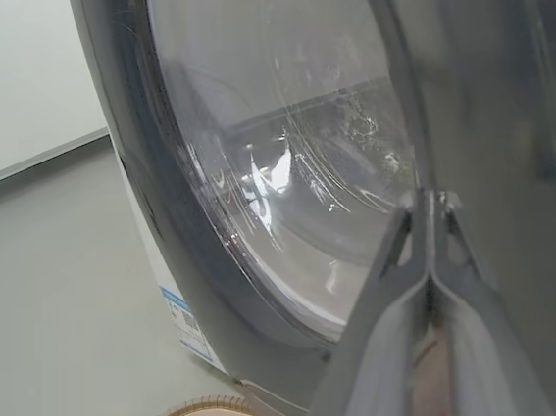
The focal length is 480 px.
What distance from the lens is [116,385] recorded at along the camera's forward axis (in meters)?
0.721

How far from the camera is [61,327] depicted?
0.844 meters

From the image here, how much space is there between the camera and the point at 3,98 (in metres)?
1.128

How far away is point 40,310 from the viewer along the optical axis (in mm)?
886

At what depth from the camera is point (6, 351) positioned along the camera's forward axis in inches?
32.21

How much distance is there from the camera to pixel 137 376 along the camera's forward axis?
0.728m

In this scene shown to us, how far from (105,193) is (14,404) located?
55.4 centimetres

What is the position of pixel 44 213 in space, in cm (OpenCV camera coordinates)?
(-47.1, 1.0, 115.7)

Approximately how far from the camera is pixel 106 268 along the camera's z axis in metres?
0.954

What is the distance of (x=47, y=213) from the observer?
3.790 feet

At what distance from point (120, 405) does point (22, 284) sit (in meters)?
0.370

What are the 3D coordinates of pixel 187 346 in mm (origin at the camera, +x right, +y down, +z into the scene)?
(-122, 194, 739)

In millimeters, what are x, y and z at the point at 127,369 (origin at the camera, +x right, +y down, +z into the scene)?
(-200, 222, 741)

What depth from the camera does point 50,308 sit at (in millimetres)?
886
